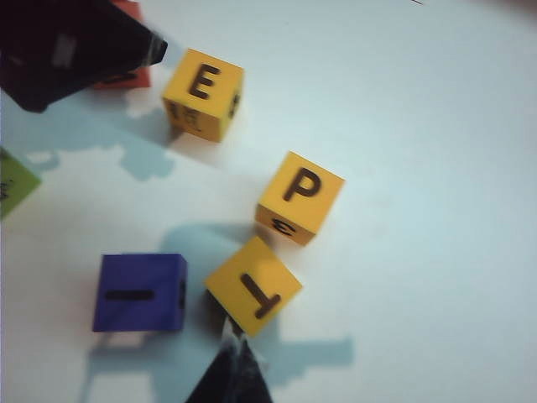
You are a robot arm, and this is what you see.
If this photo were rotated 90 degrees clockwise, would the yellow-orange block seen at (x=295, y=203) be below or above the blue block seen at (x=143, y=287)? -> below
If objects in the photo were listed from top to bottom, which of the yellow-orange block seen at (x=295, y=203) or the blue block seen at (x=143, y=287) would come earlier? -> the yellow-orange block
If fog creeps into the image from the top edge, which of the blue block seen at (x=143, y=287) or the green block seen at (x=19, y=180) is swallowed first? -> the green block
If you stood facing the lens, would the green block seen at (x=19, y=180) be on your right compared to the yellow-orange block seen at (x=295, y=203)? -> yes
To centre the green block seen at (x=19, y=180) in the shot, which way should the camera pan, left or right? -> left
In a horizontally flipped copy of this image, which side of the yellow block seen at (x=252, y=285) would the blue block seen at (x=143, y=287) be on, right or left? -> right
